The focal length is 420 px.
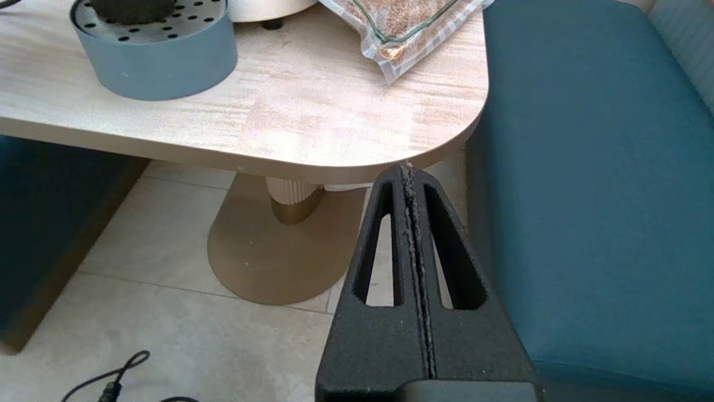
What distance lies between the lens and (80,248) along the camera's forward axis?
3.342 feet

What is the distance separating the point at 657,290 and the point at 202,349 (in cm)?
89.6

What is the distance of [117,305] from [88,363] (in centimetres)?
13.6

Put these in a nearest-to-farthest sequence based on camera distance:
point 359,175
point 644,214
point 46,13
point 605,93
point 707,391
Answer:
point 359,175
point 46,13
point 707,391
point 644,214
point 605,93

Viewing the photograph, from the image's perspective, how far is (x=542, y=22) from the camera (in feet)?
3.629

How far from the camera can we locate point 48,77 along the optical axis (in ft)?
1.176

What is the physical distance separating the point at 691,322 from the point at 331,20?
2.068ft

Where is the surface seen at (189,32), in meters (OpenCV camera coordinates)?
(-0.129, -0.129, 0.322)

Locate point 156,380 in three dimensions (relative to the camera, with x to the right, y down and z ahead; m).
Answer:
(-0.436, 0.390, 0.912)

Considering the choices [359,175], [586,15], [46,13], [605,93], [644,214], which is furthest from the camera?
[586,15]

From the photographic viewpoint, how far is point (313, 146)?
0.320 m

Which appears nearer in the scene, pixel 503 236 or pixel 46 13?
pixel 46 13

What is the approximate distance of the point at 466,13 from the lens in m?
0.438

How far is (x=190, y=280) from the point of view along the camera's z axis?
1.064 metres

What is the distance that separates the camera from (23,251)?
0.828 meters

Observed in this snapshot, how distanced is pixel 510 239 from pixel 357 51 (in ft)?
1.347

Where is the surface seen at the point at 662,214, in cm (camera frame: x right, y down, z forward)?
(52.1, 2.4, 69.6)

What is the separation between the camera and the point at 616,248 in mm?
645

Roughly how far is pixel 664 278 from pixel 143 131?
0.713 meters

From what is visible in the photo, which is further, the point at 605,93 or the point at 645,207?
the point at 605,93

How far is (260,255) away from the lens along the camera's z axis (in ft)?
3.791

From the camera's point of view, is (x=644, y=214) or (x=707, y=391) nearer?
(x=707, y=391)

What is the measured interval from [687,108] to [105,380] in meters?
1.394
